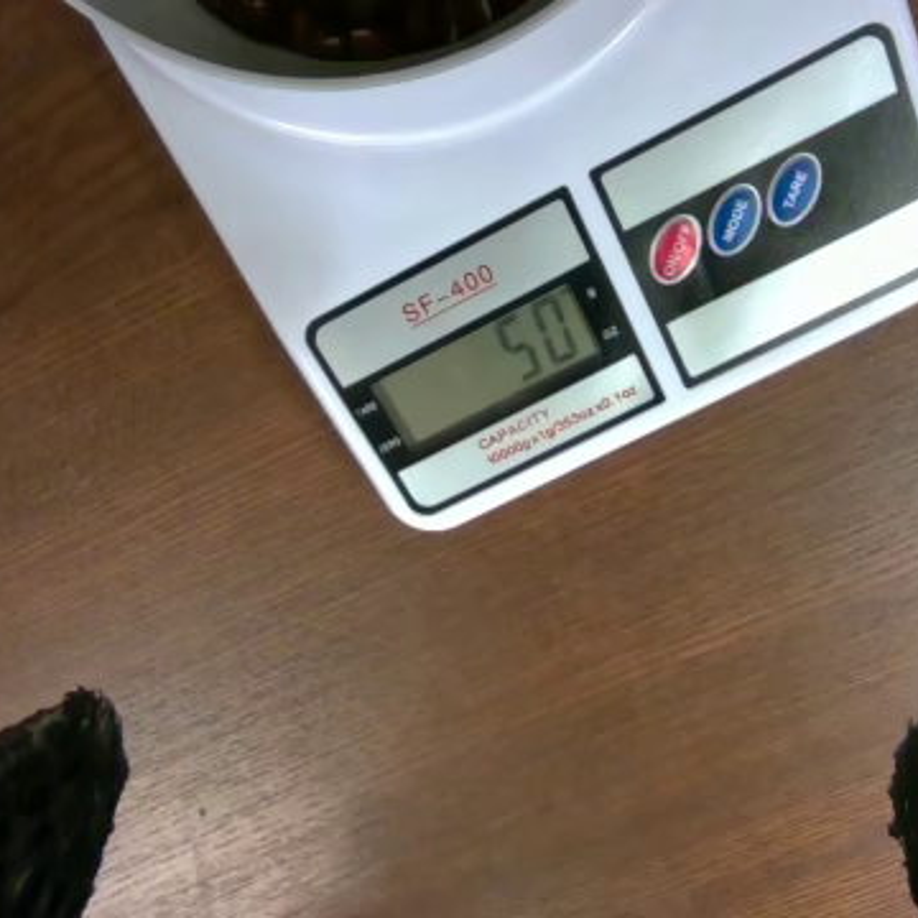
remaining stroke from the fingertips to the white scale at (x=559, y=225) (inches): 4.7
